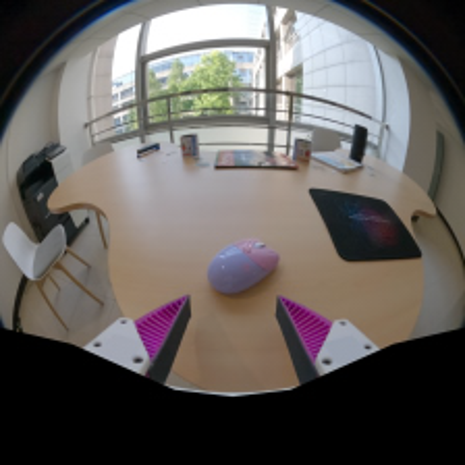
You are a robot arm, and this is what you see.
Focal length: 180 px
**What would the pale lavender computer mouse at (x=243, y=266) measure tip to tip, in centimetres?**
Maybe 8.8 centimetres.

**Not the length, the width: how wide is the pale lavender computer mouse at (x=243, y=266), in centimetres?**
It's about 5.7 centimetres across.

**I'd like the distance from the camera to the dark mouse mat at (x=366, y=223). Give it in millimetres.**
Its depth is about 329 millimetres.

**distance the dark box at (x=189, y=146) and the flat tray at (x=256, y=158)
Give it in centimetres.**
It comes to 25.9 centimetres.

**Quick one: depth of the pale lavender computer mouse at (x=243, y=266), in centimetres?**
21.4 centimetres.

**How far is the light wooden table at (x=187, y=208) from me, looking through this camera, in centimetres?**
I'd say 36.8 centimetres.

